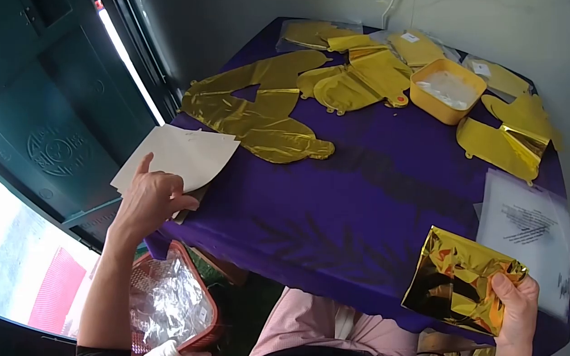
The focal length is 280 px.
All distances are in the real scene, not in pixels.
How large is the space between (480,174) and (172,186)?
20.30 inches

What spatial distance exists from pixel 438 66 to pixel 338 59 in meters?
0.251

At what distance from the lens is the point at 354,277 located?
35.8 cm

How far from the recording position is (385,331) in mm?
503

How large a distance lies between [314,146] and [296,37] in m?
0.436

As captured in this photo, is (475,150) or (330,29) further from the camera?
(330,29)

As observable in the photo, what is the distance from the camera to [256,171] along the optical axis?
0.486 metres

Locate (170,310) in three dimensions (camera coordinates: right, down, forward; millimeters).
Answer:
(-433, 478, 892)

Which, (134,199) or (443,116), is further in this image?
(443,116)

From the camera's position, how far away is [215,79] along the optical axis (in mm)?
675

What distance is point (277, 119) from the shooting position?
0.552 metres

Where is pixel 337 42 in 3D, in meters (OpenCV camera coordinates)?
(0.141, -0.379, 0.696)

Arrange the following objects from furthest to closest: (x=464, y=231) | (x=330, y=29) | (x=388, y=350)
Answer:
(x=330, y=29) → (x=388, y=350) → (x=464, y=231)

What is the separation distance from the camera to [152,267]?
962mm

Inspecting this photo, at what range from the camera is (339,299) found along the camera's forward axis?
45.0 centimetres

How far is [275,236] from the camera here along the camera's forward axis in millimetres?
409

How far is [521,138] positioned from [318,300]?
602 mm

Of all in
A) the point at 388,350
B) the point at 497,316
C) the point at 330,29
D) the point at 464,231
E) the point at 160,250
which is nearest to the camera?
the point at 497,316

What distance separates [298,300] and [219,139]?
363mm

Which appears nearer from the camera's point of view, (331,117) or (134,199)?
(134,199)

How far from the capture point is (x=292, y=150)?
500 mm

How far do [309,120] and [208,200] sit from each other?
0.810 feet

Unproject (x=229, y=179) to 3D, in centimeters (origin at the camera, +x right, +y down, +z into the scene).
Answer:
(-9.8, 0.1, 48.6)
